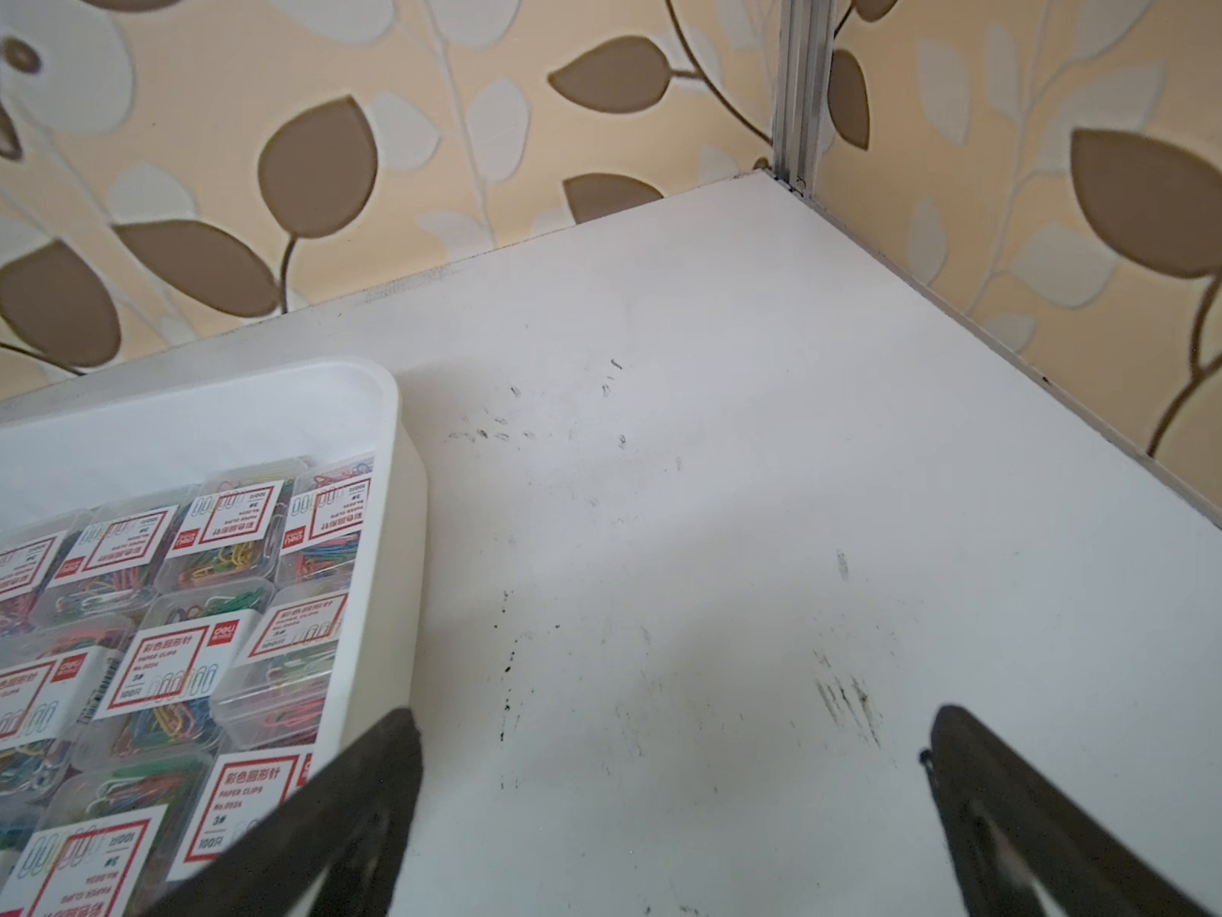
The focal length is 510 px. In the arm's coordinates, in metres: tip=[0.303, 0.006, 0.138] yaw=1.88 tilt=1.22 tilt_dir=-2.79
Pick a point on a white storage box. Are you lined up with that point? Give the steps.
White storage box: pixel (166, 441)
Going straight down, the gripper lands at: (712, 853)
Offset right in the picture ≈ -0.281 m
Offset up in the picture ≈ 0.161 m
Picture right, in the arm's axes = (cos(yaw), sin(yaw)) = (cos(1.88), sin(1.88)) = (-0.304, 0.953)
Picture up, in the arm's axes = (-sin(yaw), cos(yaw)) = (-0.953, -0.304)
Move = offset right × picture right + offset up × picture up = -0.281 × (-0.304, 0.953) + 0.161 × (-0.953, -0.304) = (-0.068, -0.317) m
Goal = tip + move = (0.303, 0.006) + (-0.068, -0.317) = (0.235, -0.311) m
Distance to move = √((-0.068)² + (-0.317)²) = 0.324 m
Lined up (within 0.02 m)? 0.324 ≥ 0.02, so no
